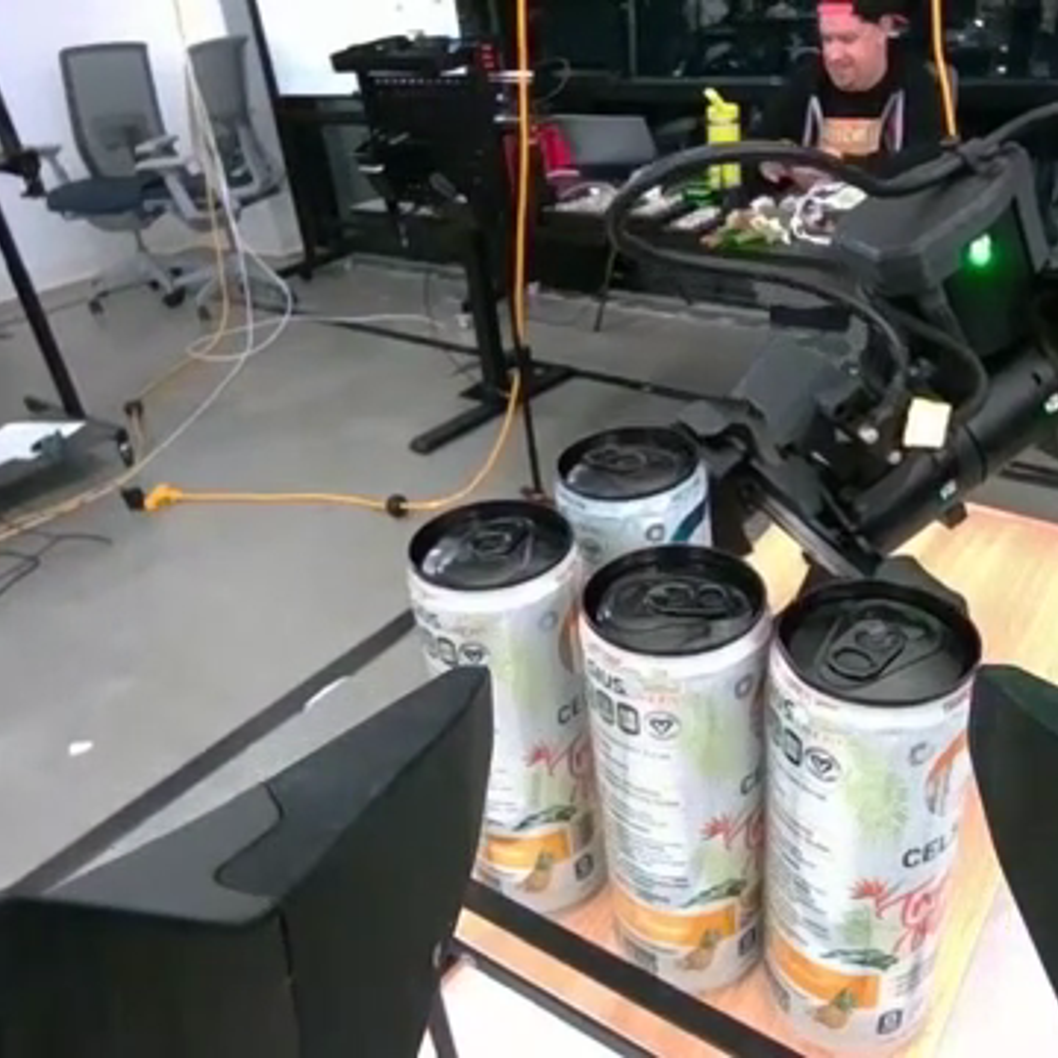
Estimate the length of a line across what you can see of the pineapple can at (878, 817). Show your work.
Actual span ≈ 5.2 cm
Edges: (768, 809), (959, 823)
Apparent span = √((959 − 768)² + (823 − 809)²) = 192 px
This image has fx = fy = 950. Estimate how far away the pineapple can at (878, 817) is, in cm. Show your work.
Depth = focal length × actual span / apparent span = 950 × 5.2 / 192 = 25.7 cm
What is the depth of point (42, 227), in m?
4.28
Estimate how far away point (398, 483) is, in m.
2.83
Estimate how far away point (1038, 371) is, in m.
0.39
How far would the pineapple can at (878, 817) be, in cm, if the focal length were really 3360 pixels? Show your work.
Depth = focal length × actual span / apparent span = 3360 × 5.2 / 192 = 91.0 cm
